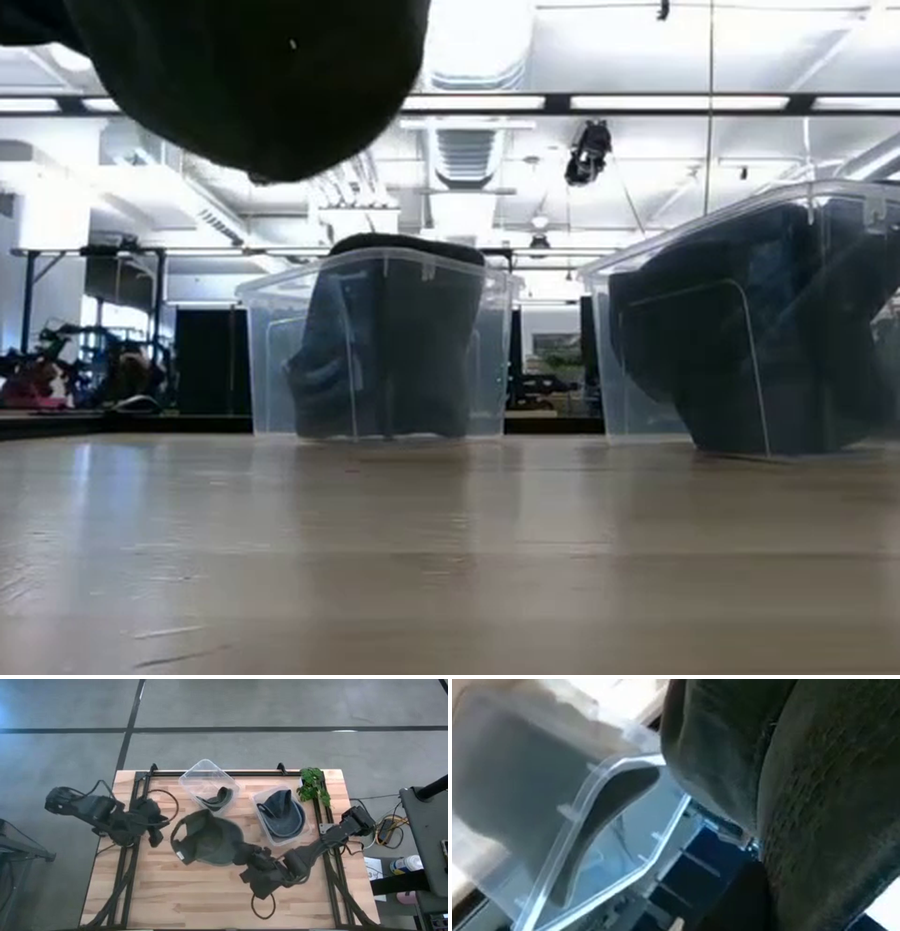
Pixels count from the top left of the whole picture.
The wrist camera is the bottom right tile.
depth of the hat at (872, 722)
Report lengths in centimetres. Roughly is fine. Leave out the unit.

8

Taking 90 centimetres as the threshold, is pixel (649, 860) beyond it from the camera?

No.

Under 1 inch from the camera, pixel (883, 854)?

No.

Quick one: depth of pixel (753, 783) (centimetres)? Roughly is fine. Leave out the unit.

12

